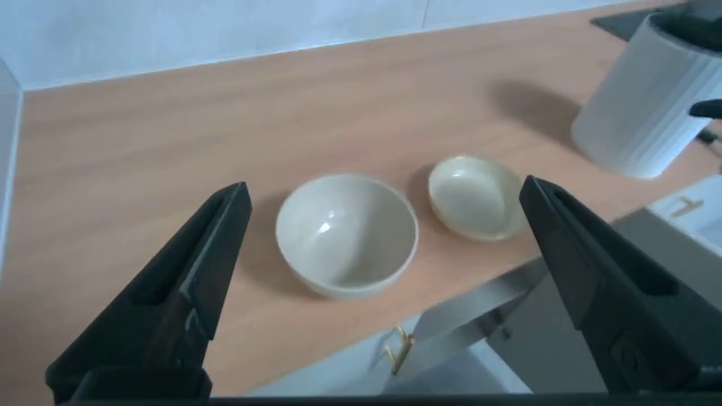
Report the depth value at point 82,137. (Unit: centimeters) 51.6cm
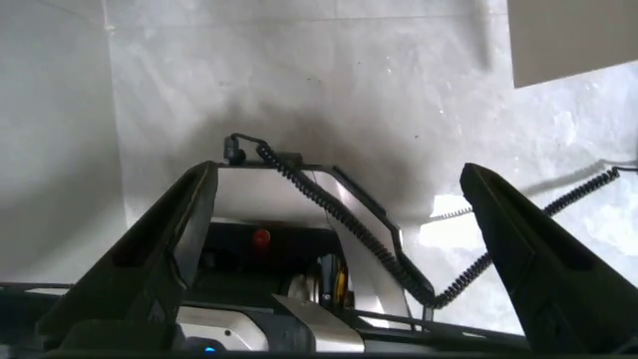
Report the depth value at point 147,15. (Unit: centimeters) 77.9cm
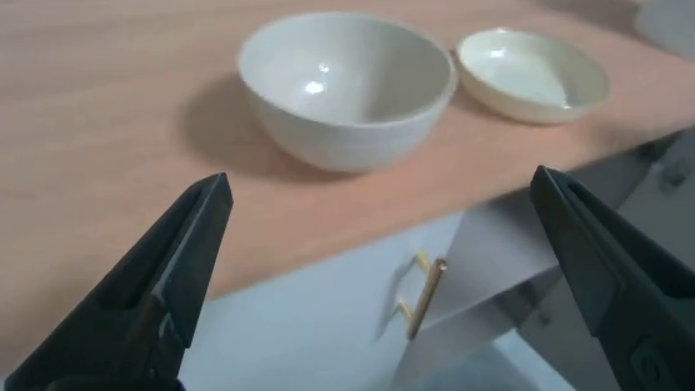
Report the depth value at point 406,56. (Unit: centimeters) 32.5cm
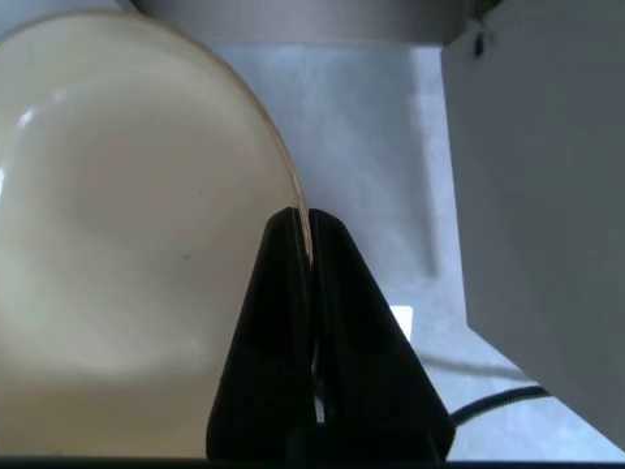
Report the depth value at point 429,331. (Unit: centimeters) 77.3cm
